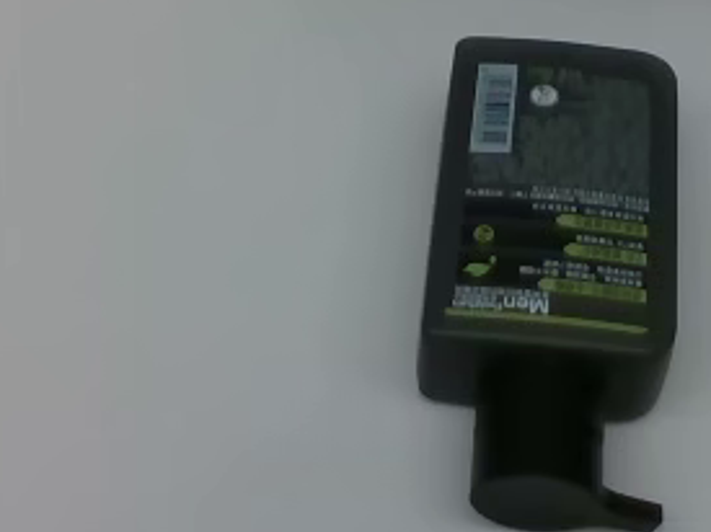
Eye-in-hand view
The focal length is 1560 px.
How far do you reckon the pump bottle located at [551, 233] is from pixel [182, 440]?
0.109 m.
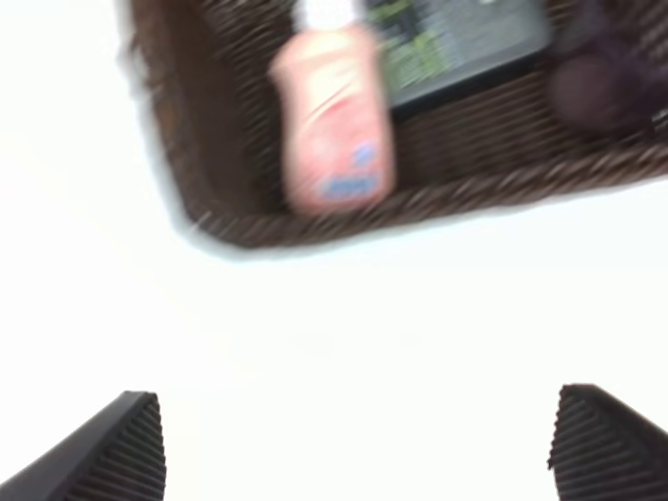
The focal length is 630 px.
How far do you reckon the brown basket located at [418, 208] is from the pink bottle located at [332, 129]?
0.074 m.
